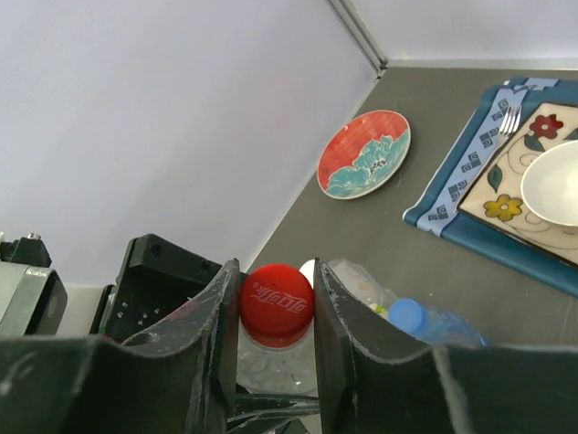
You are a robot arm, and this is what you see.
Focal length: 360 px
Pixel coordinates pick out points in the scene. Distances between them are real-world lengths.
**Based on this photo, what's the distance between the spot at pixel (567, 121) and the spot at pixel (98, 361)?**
About 64.9 centimetres

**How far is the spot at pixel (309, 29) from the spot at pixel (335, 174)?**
About 33.3 centimetres

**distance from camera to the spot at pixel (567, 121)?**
About 50.7 centimetres

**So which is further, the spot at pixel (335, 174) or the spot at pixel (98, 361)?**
The spot at pixel (335, 174)

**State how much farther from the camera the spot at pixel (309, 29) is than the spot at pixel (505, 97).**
About 19.6 centimetres

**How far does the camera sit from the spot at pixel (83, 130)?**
About 64.0 centimetres

